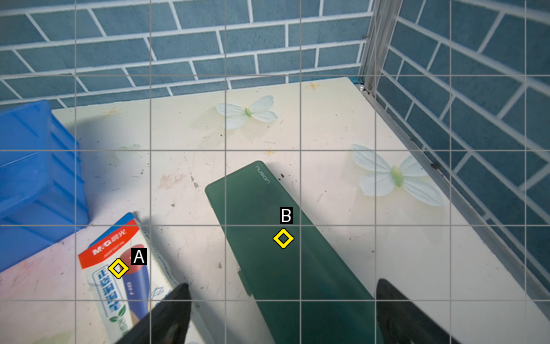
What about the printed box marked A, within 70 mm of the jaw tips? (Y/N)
N
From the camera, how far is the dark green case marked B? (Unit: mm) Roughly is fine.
170 mm
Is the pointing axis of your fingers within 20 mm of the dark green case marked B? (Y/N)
N
